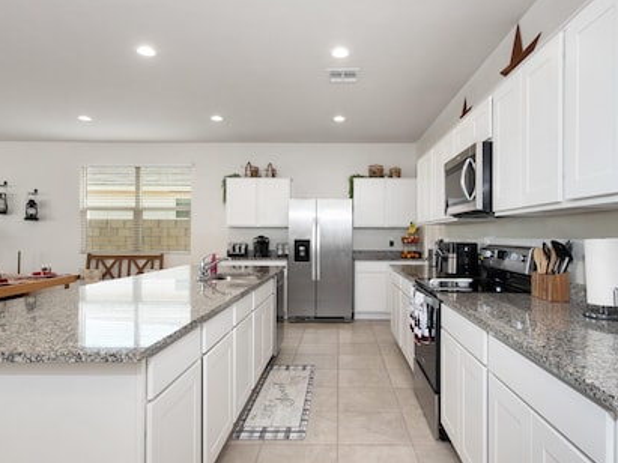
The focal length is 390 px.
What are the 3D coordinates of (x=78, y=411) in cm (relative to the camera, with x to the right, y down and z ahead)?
(-68, 54, 120)

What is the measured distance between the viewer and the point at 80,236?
6405mm

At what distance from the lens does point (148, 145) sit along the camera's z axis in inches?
251

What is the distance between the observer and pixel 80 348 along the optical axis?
1186 millimetres

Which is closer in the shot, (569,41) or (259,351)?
(569,41)

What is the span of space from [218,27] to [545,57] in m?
2.18

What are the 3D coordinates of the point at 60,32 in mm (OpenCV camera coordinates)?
(-1810, -1457, 3048)

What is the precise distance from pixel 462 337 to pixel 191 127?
4693 millimetres

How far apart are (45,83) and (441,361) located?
4.41 metres

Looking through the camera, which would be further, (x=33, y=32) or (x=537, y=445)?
(x=33, y=32)

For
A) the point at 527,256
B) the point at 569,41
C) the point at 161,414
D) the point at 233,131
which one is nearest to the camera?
the point at 161,414

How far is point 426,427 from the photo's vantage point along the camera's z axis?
2368 mm

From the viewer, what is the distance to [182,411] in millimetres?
1494

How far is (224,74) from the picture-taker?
146 inches

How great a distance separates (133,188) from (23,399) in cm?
566

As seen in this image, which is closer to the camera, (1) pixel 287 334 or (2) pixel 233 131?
(1) pixel 287 334

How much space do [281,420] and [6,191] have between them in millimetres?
6271

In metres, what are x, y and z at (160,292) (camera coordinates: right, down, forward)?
(-0.85, 0.35, 2.29)

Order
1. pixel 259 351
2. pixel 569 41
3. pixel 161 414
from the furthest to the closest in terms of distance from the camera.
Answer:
1. pixel 259 351
2. pixel 569 41
3. pixel 161 414

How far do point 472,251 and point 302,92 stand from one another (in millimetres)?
2331

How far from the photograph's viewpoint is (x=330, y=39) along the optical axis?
302 cm

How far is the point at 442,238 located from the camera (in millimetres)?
4618

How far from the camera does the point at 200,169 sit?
6.30 metres
